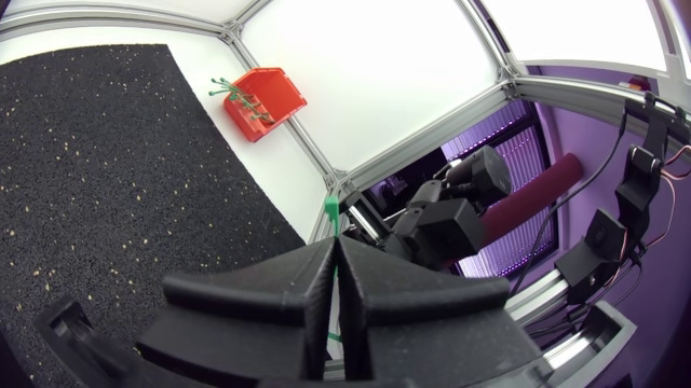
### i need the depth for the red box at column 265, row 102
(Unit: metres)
0.706m

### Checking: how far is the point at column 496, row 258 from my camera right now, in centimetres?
273.6cm

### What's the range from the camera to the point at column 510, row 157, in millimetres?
2371mm

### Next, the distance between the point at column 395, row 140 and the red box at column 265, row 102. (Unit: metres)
0.451m

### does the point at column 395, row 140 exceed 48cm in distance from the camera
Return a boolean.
True

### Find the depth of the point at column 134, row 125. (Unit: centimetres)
27.7cm

